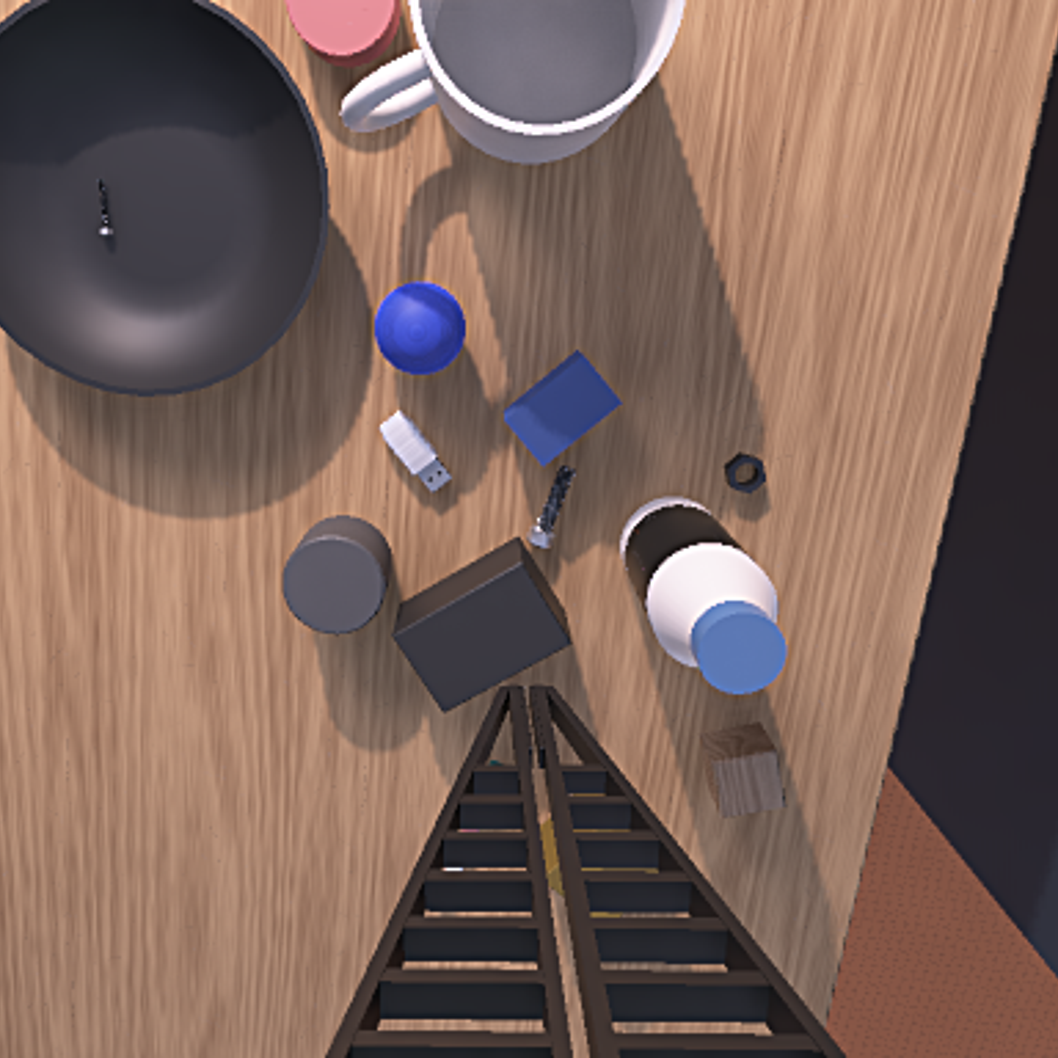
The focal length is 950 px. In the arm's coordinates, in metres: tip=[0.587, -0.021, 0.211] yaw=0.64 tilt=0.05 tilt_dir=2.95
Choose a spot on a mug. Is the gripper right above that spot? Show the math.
Mug: at (522, 70)
Where the gripper would land: (503, 435)
Offset right in the picture ≈ 0.006 m
Offset up in the picture ≈ 0.155 m
Picture right, in the arm's axes = (cos(yaw), sin(yaw)) = (cos(0.64), sin(0.64)) = (0.802, 0.597)
Picture up, in the arm's axes = (-sin(yaw), cos(yaw)) = (-0.597, 0.802)
Move = offset right × picture right + offset up × picture up = 0.006 × (0.802, 0.597) + 0.155 × (-0.597, 0.802) = (-0.088, 0.128) m
New position = tip + move = (0.587, -0.021) + (-0.088, 0.128) = (0.499, 0.107) m
Distance to move = √((-0.088)² + 0.128²) = 0.155 m
Lined up (within 0.02 m)? 0.155 ≥ 0.02, so no
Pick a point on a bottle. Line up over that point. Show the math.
Bottle: at (703, 593)
Where the gripper would land: (503, 435)
Offset right in the picture ≈ 0.072 m
Offset up in the picture ≈ -0.040 m
Picture right, in the arm's axes = (cos(yaw), sin(yaw)) = (cos(0.64), sin(0.64)) = (0.802, 0.597)
Picture up, in the arm's axes = (-sin(yaw), cos(yaw)) = (-0.597, 0.802)
Move = offset right × picture right + offset up × picture up = 0.072 × (0.802, 0.597) + (-0.040) × (-0.597, 0.802) = (0.082, 0.011) m
New position = tip + move = (0.587, -0.021) + (0.082, 0.011) = (0.669, -0.010) m
Distance to move = √(0.082² + 0.011²) = 0.083 m
Lined up to begin with (within 0.02 m)? 0.083 ≥ 0.02, so no
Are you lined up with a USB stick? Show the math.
USB stick: at (414, 450)
Where the gripper would land: (503, 435)
Offset right in the picture ≈ -0.041 m
Offset up in the picture ≈ -0.005 m
Picture right, in the arm's axes = (cos(yaw), sin(yaw)) = (cos(0.64), sin(0.64)) = (0.802, 0.597)
Picture up, in the arm's axes = (-sin(yaw), cos(yaw)) = (-0.597, 0.802)
Move = offset right × picture right + offset up × picture up = -0.041 × (0.802, 0.597) + (-0.005) × (-0.597, 0.802) = (-0.030, -0.028) m
New position = tip + move = (0.587, -0.021) + (-0.030, -0.028) = (0.557, -0.049) m
Distance to move = √((-0.030)² + (-0.028)²) = 0.041 m
Lined up (within 0.02 m)? 0.041 ≥ 0.02, so no
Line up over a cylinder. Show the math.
Cylinder: at (337, 574)
Where the gripper would land: (503, 435)
Offset right in the picture ≈ -0.075 m
Offset up in the picture ≈ -0.057 m
Picture right, in the arm's axes = (cos(yaw), sin(yaw)) = (cos(0.64), sin(0.64)) = (0.802, 0.597)
Picture up, in the arm's axes = (-sin(yaw), cos(yaw)) = (-0.597, 0.802)
Move = offset right × picture right + offset up × picture up = -0.075 × (0.802, 0.597) + (-0.057) × (-0.597, 0.802) = (-0.026, -0.090) m
New position = tip + move = (0.587, -0.021) + (-0.026, -0.090) = (0.561, -0.111) m
Distance to move = √((-0.026)² + (-0.090)²) = 0.094 m
Lined up to begin with (within 0.02 m)? 0.094 ≥ 0.02, so no
